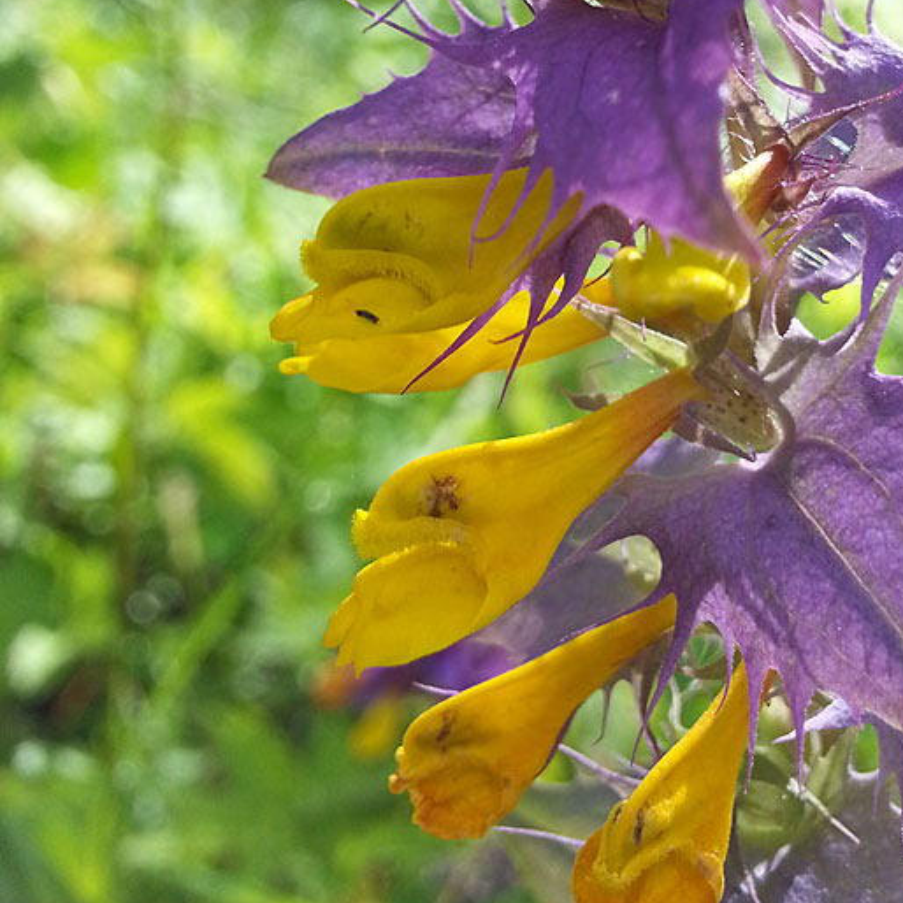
The span of the yellow flower tube at [484, 524] from edge to edge is 0.7 cm.
The estimated length of the yellow flower tube at [484, 524] is 1.7 cm.
The real-world distance between the serrated purple leaf at [852, 570] and the yellow flower tube at [484, 524] is approximately 1.5 cm.
